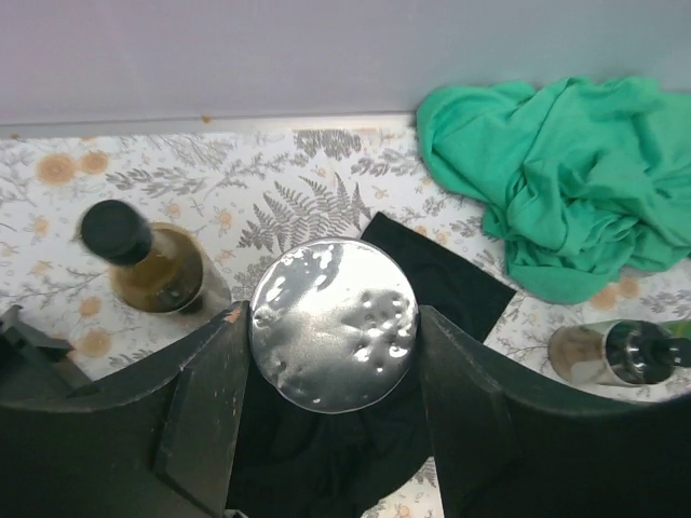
I'd like to know the distance between point column 483, row 194 and the silver-lidded jar located at column 330, row 297. A rough figure will do. Reply in plain English.

It comes to 40 centimeters.

closer one? the silver-lidded jar located at column 330, row 297 / point column 103, row 410
Reply in plain English.

Looks like point column 103, row 410.

How far from the camera would you say point column 357, row 99 is? A rough figure will do. Reply in plain English.

Its depth is about 52 centimeters.

Camera distance of point column 483, row 194? A rough figure will do. Reply in plain English.

Close to 49 centimeters.

